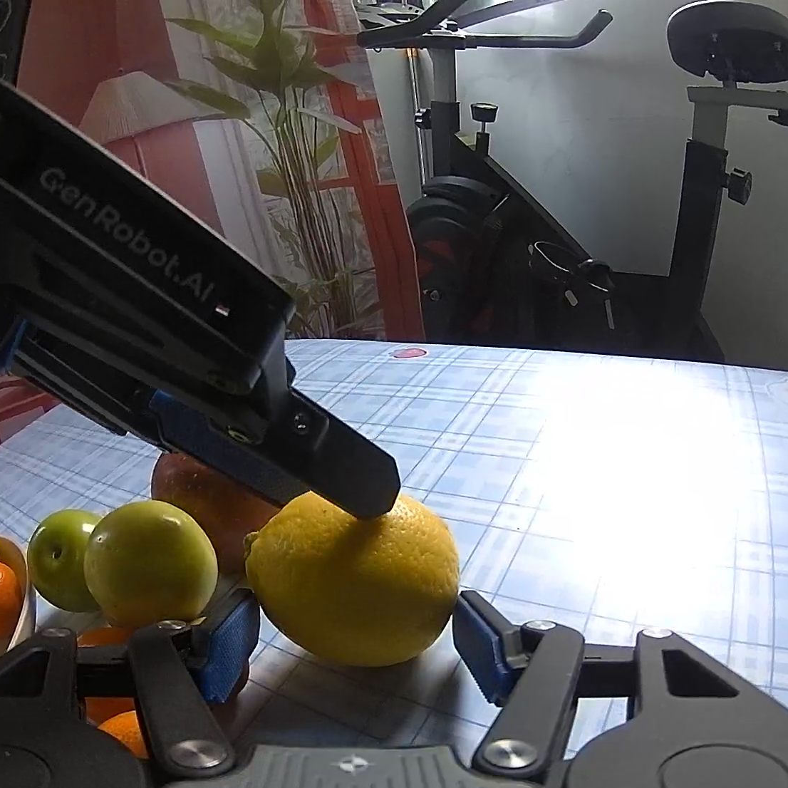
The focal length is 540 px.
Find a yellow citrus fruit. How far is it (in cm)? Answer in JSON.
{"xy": [363, 593], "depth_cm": 12.6}
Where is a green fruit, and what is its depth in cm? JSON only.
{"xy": [149, 561], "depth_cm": 16.0}
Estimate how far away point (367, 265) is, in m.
1.049
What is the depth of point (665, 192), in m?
0.867
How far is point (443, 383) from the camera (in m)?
0.341
